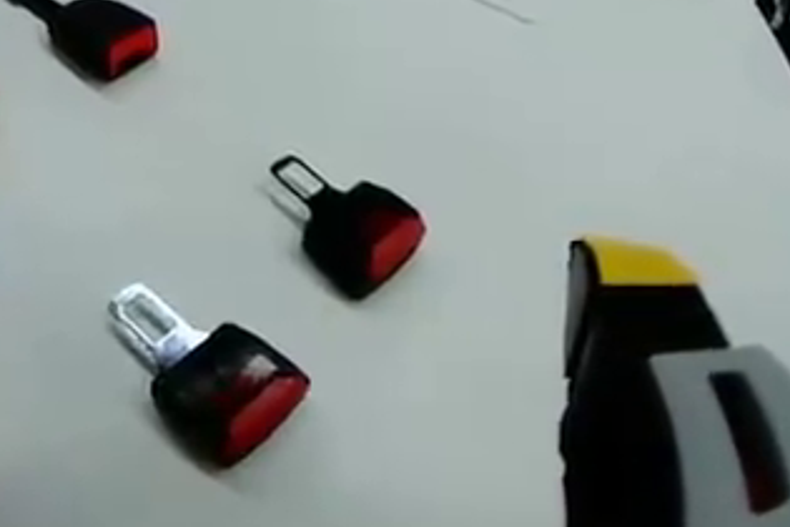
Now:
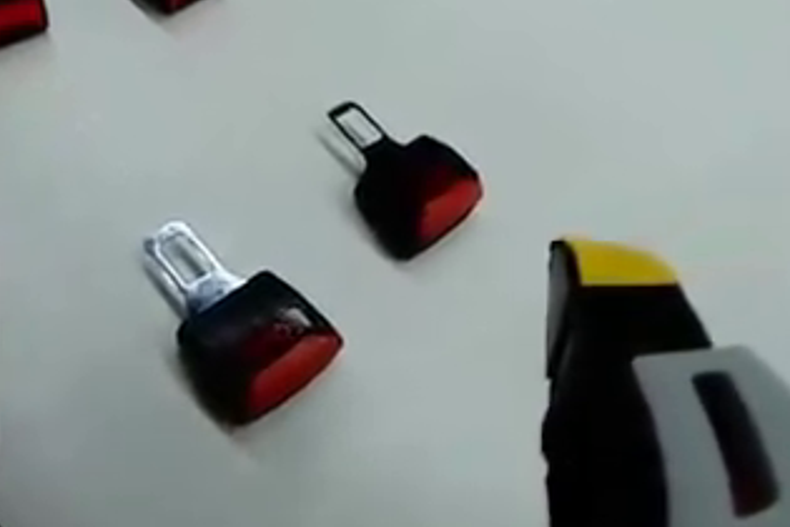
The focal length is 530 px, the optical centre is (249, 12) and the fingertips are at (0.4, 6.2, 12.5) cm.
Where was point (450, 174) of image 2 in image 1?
[392, 215]
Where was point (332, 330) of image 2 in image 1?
[298, 371]
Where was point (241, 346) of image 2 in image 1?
[213, 395]
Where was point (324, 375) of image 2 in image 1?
[295, 415]
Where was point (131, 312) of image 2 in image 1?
[103, 372]
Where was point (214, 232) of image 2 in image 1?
[172, 291]
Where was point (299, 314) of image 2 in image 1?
[265, 360]
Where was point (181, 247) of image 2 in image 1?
[144, 307]
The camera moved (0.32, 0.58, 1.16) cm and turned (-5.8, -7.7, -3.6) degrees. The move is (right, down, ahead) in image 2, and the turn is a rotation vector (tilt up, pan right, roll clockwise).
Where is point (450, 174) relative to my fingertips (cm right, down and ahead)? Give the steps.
In image 1: (392, 215)
Lens distortion: too large to triangulate
Depth by eye ≈ 22.1 cm
Right of the camera ≈ 9.1 cm
Down from the camera ≈ 7.4 cm
Offset = (right, down, depth) - fingertips = (9.1, 7.4, 22.1) - (0.4, 6.2, 12.5) = (8.7, 1.2, 9.6) cm
If I closed now, would that point be between the fingertips? no
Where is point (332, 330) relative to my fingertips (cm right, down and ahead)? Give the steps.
In image 1: (298, 371)
Lens distortion: too large to triangulate
Depth by eye ≈ 16.8 cm
Right of the camera ≈ 3.0 cm
Down from the camera ≈ 11.7 cm
Offset = (right, down, depth) - fingertips = (3.0, 11.7, 16.8) - (0.4, 6.2, 12.5) = (2.6, 5.5, 4.3) cm
If I closed now, would that point be between the fingertips? no
